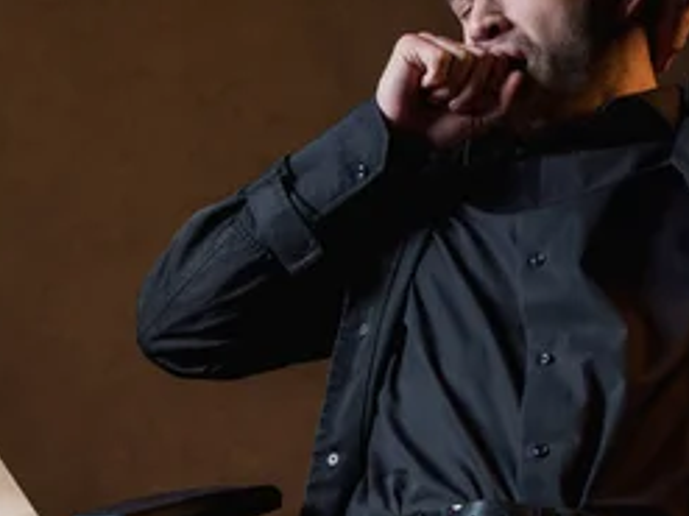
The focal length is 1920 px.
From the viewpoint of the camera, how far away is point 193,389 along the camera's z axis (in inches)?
145

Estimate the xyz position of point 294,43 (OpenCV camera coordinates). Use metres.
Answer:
(-0.10, -0.41, 3.65)

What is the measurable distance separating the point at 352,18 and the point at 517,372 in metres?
1.68

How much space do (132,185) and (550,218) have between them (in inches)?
60.4

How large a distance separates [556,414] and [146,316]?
1.92 feet

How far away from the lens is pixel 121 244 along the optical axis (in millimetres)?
3578

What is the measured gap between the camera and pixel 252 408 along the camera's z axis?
147 inches

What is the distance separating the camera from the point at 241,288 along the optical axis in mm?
2272

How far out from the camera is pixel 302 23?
144 inches

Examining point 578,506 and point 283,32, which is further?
point 283,32

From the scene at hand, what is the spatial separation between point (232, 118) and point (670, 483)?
177cm

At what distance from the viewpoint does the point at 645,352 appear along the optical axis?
2074 mm

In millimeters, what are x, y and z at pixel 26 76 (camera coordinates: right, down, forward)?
(-570, -326, 3431)

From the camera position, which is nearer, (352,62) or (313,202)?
(313,202)

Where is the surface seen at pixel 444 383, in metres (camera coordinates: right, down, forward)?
(0.11, 0.14, 2.15)

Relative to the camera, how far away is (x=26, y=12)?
341 centimetres

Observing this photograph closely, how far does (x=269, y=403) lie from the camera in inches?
148

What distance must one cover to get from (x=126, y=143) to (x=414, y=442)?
5.08 ft

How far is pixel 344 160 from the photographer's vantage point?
7.32 feet

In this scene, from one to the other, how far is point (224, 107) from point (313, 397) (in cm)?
61

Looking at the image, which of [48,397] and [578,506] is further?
[48,397]
